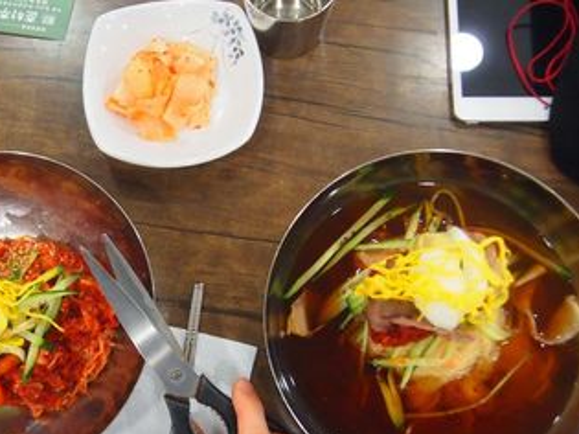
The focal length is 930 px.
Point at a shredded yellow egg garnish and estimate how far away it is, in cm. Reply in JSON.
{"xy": [445, 278], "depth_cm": 53.6}
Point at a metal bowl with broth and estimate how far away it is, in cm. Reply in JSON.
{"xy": [515, 405], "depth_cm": 57.4}
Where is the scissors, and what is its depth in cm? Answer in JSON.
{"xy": [166, 368], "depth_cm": 55.2}
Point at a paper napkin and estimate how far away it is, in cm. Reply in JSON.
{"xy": [151, 411], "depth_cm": 61.3}
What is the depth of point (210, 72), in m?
0.648
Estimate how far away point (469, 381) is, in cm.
58.2
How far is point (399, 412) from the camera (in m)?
0.578
